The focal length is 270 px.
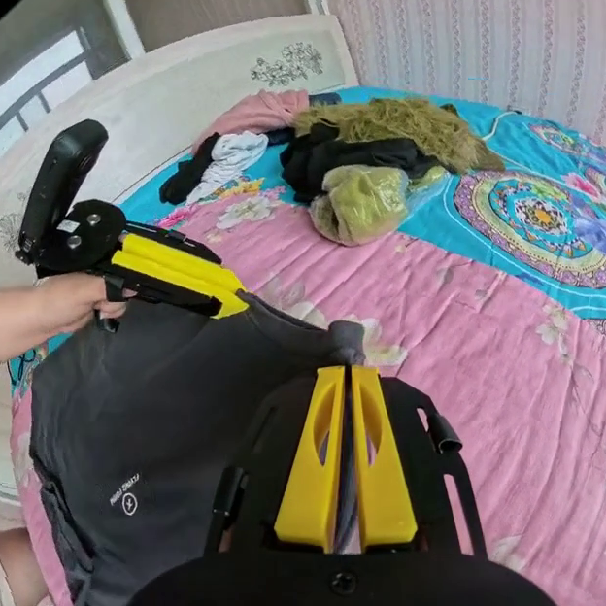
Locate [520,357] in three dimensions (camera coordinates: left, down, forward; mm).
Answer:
(-218, 44, 216)

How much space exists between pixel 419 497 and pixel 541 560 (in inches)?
8.88

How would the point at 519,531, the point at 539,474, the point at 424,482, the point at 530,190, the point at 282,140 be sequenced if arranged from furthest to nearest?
the point at 282,140
the point at 530,190
the point at 539,474
the point at 519,531
the point at 424,482

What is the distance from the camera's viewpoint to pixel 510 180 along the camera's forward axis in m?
0.415

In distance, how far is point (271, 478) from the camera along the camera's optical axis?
2.50 inches

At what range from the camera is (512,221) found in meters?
0.347

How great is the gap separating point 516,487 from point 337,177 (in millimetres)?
398

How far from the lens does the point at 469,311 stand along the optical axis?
0.876 ft

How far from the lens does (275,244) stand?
1.419 ft

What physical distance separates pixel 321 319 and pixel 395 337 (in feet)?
0.279

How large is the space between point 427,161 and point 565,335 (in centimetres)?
33.3

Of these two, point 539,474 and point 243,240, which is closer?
point 539,474

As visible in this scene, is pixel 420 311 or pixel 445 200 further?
pixel 445 200

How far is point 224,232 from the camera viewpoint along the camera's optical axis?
0.501 meters

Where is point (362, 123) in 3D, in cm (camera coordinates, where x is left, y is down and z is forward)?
(-8.6, -30.2, 40.6)

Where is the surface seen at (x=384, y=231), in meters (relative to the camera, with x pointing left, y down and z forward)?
(-0.105, -0.099, 0.356)

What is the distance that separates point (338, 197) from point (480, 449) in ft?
1.056

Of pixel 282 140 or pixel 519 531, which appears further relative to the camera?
pixel 282 140

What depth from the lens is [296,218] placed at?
470 mm

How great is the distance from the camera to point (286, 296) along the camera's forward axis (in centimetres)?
34.6

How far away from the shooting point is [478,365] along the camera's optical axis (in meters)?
0.225

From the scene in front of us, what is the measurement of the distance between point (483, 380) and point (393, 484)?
21.6 cm

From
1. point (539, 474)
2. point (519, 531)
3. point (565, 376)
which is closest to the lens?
point (519, 531)
